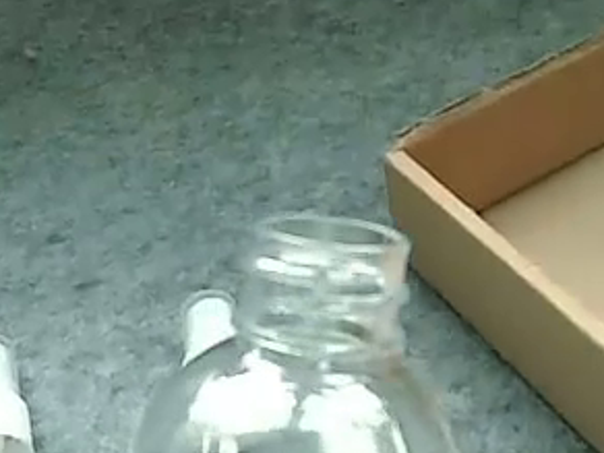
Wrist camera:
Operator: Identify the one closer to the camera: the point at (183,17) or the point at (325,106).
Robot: point at (325,106)
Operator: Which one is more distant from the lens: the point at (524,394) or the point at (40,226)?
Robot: point at (40,226)
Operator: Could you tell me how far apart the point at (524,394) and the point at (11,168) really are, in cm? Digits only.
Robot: 20.7
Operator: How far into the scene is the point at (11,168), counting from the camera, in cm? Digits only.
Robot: 34.8
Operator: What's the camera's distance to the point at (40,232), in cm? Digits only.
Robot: 31.9
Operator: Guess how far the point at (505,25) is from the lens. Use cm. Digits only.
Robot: 36.3
